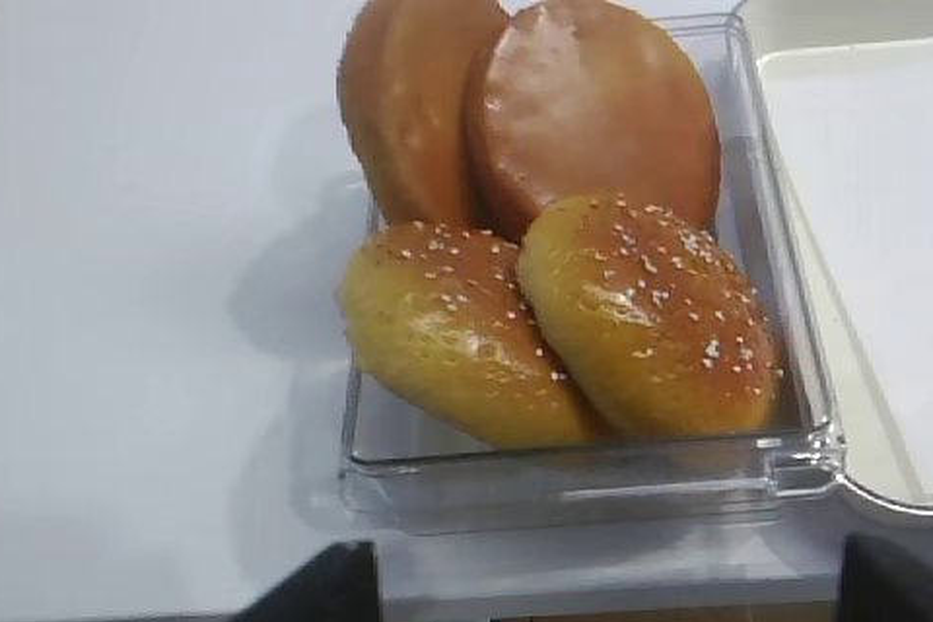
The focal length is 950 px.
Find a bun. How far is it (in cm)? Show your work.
Position in the image: (558, 292)
Edges: (570, 199), (733, 434)
Size in pixels = √((733 − 570)² + (434 − 199)²) = 286 px
Actual size ≈ 8.1 cm
Distance from the camera = focal length × actual size / size in pixels = 950 × 8.1 / 286 = 26.9 cm
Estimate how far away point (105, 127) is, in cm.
41.9
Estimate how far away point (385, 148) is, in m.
0.285
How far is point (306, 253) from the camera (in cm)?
36.8
